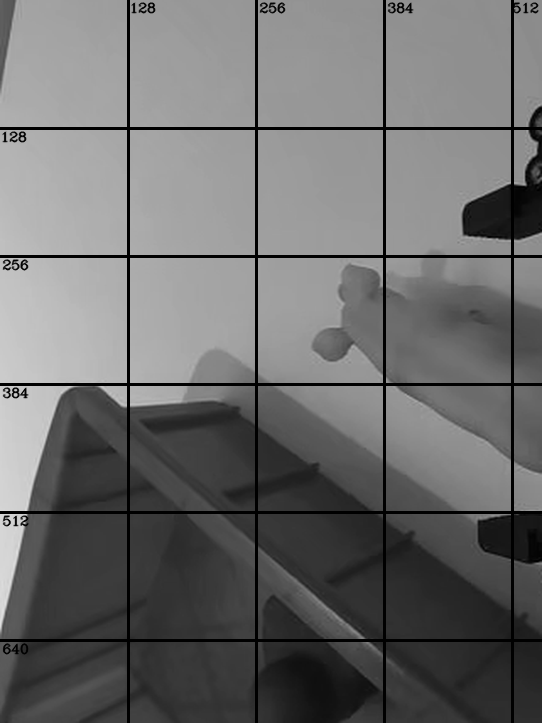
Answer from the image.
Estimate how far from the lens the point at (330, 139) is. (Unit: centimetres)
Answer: 25.4 cm.
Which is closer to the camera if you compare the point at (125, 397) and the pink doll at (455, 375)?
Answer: The pink doll at (455, 375).
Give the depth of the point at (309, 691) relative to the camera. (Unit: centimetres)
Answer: 22.4 cm.
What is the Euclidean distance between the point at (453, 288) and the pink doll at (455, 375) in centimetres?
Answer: 6.0 cm.
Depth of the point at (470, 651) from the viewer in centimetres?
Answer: 17.9 cm.
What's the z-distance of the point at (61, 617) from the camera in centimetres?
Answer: 29.0 cm.
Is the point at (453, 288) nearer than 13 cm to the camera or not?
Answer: No.
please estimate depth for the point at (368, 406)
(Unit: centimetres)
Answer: 24.5 cm.
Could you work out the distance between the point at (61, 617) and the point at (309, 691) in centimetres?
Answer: 12.3 cm.
